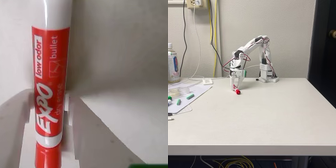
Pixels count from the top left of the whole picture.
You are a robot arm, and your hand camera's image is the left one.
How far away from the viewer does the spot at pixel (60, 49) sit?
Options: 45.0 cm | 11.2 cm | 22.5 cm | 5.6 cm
11.2 cm

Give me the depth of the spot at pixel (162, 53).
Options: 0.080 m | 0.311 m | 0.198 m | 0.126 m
0.126 m

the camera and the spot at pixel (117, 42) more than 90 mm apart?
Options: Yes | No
Yes

